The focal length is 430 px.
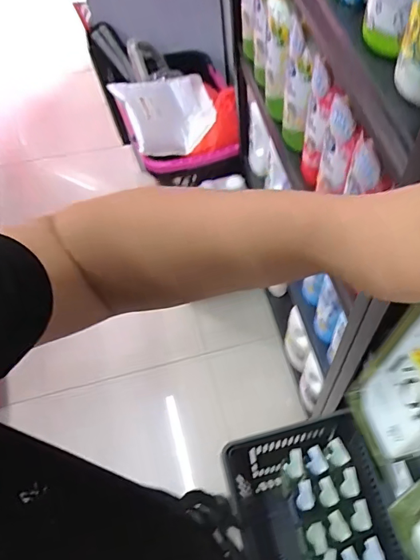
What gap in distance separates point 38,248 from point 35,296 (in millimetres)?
45

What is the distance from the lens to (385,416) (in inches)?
10.92

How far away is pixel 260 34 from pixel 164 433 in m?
1.369

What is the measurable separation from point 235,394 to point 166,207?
146.0cm

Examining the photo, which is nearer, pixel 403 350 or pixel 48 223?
pixel 403 350

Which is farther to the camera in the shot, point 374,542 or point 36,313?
point 374,542

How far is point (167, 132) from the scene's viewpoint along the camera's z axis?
1796 millimetres

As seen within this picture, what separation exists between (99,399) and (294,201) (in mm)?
1604

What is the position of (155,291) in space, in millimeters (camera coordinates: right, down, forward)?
(-40, 15, 362)

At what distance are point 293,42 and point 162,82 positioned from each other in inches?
38.41

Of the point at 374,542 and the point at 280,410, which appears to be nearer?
the point at 374,542

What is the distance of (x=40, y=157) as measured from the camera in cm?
277.7

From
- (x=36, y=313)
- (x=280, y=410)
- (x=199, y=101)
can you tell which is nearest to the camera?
(x=36, y=313)

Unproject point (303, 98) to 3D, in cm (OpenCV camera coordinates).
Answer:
(19.7, -34.2, 90.9)

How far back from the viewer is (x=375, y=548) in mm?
717

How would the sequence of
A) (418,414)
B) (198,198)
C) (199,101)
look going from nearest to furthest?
(418,414) → (198,198) → (199,101)

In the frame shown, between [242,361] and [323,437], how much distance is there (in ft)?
2.614

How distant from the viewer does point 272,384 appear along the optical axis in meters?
1.617

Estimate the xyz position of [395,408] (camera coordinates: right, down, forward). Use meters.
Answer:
(0.129, 0.090, 0.267)

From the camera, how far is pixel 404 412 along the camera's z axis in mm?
258

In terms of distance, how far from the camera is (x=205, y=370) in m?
1.702

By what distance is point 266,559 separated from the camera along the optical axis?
38.02 inches

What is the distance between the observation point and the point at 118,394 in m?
1.715
